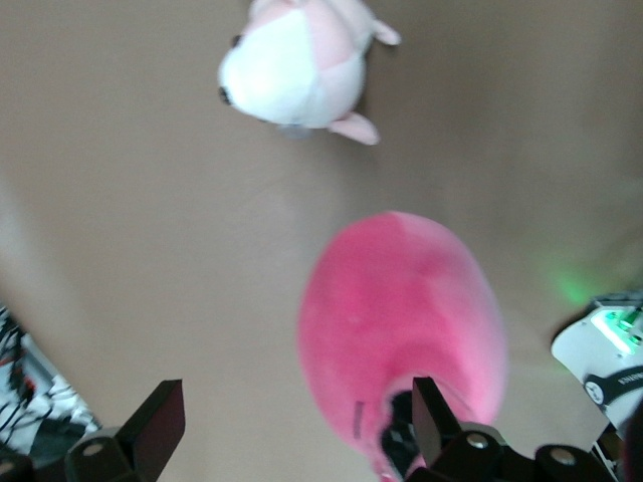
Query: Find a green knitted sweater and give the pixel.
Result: No green knitted sweater in view, so I can't say.
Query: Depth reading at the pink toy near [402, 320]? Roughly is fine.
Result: 21 cm.
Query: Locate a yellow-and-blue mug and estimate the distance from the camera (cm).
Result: There isn't a yellow-and-blue mug in this view.
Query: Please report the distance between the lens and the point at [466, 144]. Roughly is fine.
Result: 51 cm.
